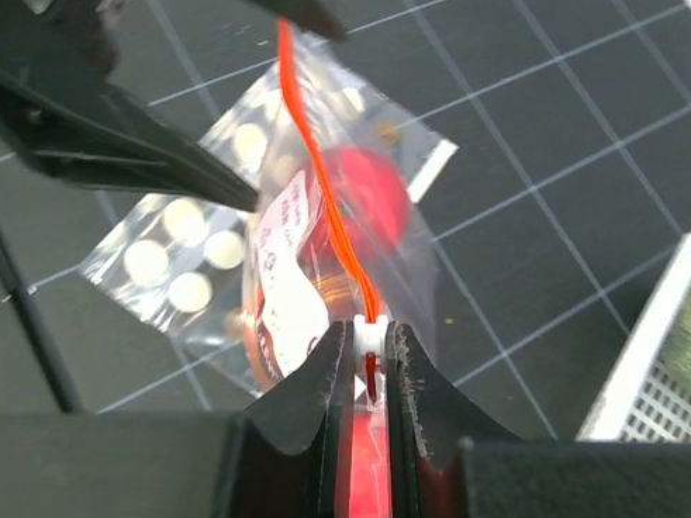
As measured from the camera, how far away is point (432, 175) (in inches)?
18.60

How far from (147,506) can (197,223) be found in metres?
0.41

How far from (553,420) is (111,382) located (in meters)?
0.33

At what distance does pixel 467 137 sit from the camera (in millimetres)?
489

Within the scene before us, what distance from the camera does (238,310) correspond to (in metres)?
0.42

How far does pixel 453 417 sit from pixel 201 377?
347 mm

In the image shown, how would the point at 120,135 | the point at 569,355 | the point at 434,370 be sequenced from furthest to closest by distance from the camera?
1. the point at 569,355
2. the point at 120,135
3. the point at 434,370

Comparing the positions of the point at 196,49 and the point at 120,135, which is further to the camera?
the point at 196,49

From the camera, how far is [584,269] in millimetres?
464

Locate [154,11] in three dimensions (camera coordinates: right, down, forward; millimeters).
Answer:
(-164, -213, 486)

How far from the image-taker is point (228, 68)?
47.9cm

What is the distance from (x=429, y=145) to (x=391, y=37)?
0.11m

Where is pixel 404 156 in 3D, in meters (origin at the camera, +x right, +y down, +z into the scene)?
(0.051, -0.088, 0.475)

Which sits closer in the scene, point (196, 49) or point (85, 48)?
point (85, 48)

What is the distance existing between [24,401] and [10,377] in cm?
1.9

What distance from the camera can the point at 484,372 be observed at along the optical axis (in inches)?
16.79

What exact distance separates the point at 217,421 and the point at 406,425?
48 millimetres

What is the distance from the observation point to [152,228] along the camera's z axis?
16.79 inches

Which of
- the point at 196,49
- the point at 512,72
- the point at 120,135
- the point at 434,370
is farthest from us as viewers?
the point at 512,72

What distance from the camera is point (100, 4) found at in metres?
0.21

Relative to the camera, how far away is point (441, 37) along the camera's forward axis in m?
0.52

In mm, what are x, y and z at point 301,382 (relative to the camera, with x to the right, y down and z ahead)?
(-8, 22, 98)

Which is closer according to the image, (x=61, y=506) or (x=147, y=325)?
(x=61, y=506)
